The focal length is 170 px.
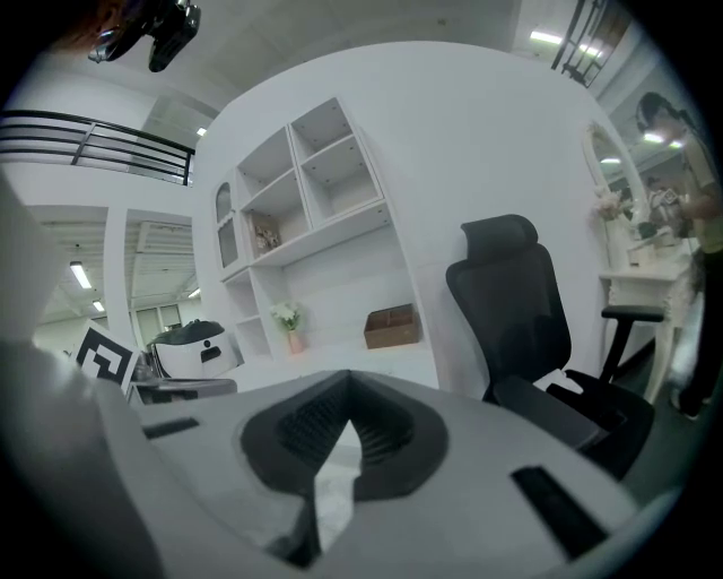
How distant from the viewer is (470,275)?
0.548m

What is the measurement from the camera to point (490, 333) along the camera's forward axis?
0.486m

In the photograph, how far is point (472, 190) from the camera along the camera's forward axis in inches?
23.77

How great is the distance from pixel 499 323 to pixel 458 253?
12.99 inches

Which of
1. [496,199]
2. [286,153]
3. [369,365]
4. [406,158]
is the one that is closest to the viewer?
[369,365]

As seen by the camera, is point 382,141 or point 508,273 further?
point 382,141

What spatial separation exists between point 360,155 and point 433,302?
0.721m

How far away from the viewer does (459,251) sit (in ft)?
2.161

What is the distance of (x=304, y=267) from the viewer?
90.6cm

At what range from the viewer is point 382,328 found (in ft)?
2.116

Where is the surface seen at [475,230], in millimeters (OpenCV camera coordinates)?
(430, -216, 533)

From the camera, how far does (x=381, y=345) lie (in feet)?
1.997

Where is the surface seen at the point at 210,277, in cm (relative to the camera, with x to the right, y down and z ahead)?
(-130.8, -10.3, 124.9)

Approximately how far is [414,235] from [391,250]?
12.0 cm

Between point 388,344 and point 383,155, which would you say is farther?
point 383,155

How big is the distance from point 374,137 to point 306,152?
0.353 meters

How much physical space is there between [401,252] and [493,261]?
0.375m

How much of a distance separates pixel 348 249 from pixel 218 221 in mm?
798

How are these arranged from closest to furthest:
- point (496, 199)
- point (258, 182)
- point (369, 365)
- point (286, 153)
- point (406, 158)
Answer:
point (369, 365) < point (496, 199) < point (406, 158) < point (286, 153) < point (258, 182)

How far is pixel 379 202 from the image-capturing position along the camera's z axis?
0.518 meters

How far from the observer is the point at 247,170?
78.5 centimetres

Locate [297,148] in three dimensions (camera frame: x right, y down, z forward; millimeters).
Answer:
(-265, -626, 611)

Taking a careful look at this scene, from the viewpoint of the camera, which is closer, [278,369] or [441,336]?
[278,369]
